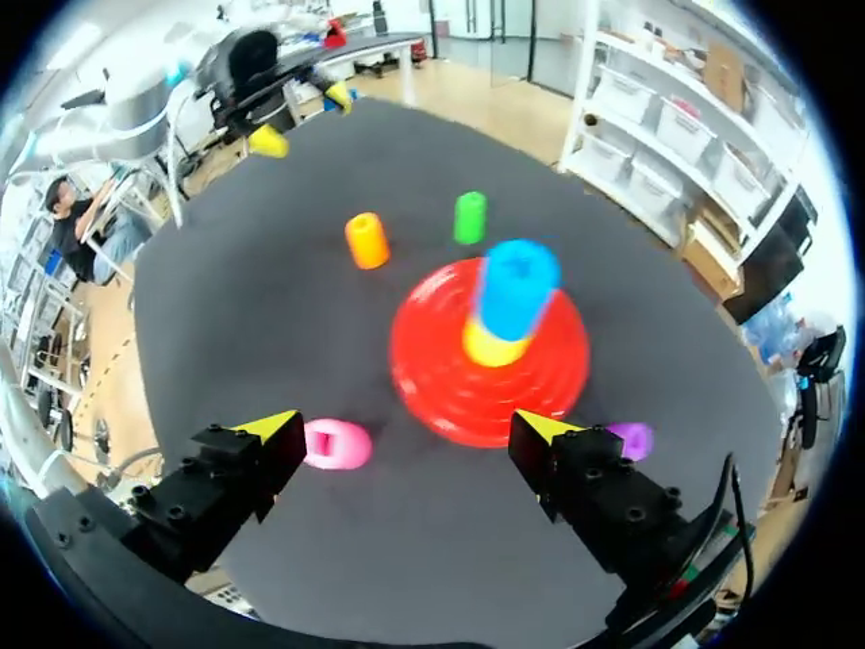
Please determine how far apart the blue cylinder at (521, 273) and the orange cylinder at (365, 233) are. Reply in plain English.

Measured in 3D, the distance from the blue cylinder at (521, 273) to the orange cylinder at (365, 233) is 16.5 centimeters.

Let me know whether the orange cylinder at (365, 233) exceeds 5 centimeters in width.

No.

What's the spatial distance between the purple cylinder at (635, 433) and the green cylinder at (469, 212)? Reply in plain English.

The Euclidean distance from the purple cylinder at (635, 433) to the green cylinder at (469, 212) measures 24.8 centimeters.

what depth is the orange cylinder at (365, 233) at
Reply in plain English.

In this image, the depth of the orange cylinder at (365, 233) is roughly 25.7 centimeters.

